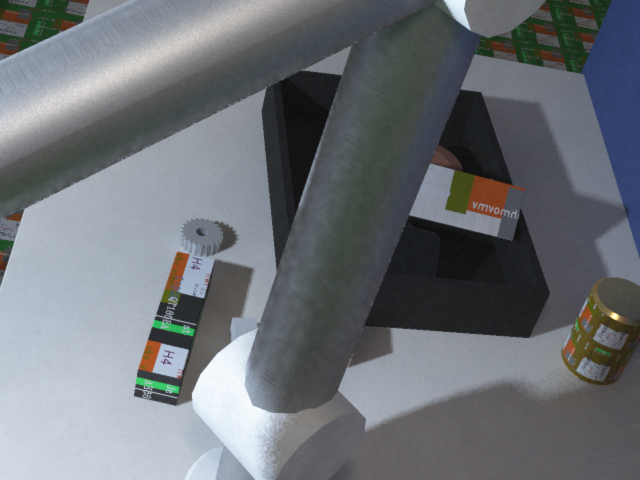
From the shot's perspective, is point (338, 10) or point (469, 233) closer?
point (338, 10)

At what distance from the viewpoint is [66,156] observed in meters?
0.625

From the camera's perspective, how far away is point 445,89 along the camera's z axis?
2.479ft

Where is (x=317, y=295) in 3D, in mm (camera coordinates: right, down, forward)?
(-2, 42, 858)

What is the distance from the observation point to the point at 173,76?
0.633m

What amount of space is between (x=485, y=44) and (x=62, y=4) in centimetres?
132.1

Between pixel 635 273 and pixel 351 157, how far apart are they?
2.663 feet

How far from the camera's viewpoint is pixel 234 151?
1512mm

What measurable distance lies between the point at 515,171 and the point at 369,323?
0.413m

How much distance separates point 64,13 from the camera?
129.71 inches

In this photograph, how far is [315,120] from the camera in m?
1.597

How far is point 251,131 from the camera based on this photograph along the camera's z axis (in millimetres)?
1552

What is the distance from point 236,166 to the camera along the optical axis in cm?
148.9

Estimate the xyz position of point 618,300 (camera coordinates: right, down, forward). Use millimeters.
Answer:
(332, 67, 1272)

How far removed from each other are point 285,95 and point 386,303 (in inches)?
15.73

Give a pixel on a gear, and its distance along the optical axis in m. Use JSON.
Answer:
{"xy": [201, 237], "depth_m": 1.348}

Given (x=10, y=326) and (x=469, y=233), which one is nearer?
(x=10, y=326)

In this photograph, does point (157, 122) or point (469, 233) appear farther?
point (469, 233)
